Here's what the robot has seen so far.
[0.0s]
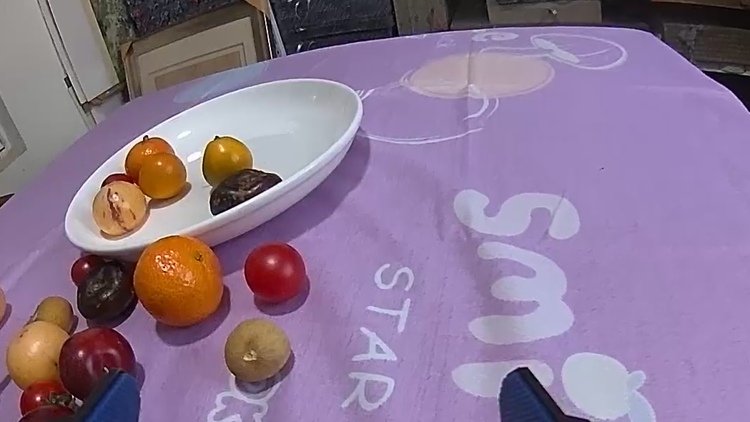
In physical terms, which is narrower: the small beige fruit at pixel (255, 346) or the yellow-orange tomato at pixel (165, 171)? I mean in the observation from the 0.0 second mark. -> small beige fruit
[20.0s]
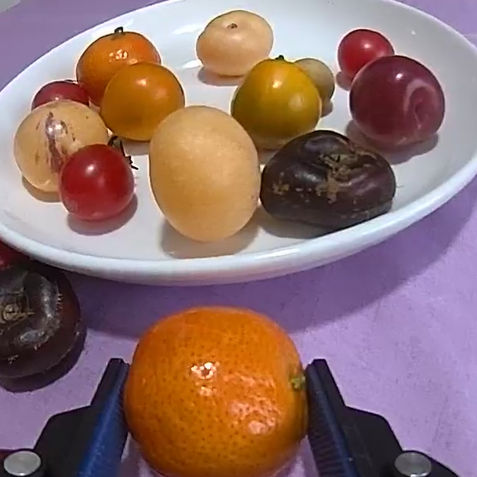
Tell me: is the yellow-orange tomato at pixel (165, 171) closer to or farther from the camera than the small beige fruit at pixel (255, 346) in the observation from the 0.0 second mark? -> farther
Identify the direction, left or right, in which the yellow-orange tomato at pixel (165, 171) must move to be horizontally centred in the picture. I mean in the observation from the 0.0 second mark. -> right
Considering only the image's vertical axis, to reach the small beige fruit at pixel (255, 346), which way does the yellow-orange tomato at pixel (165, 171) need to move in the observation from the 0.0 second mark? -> down
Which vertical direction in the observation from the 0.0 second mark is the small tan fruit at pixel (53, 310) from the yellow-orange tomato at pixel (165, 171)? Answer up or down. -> down
